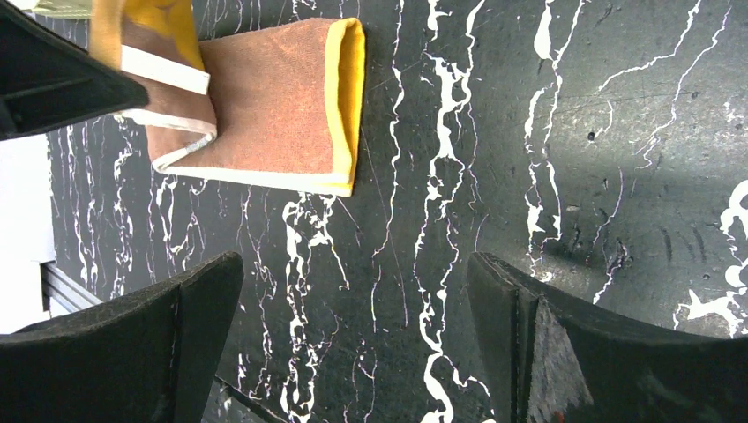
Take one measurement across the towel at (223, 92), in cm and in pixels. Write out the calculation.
Real size ~ 13.4 cm
Opposite edges: (214, 179), (230, 36)
Size in pixels = sqrt((230 - 214)**2 + (179 - 36)**2) = 144 px
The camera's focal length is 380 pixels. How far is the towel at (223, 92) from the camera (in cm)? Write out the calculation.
Distance from the camera = focal length * real size / size in pixels = 380 * 13.4 / 144 = 35.4 cm
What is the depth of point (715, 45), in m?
0.170
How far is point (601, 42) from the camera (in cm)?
19.3
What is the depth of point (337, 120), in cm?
26.8
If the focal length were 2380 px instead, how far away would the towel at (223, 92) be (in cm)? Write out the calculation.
Distance from the camera = focal length * real size / size in pixels = 2380 * 13.4 / 144 = 221.5 cm
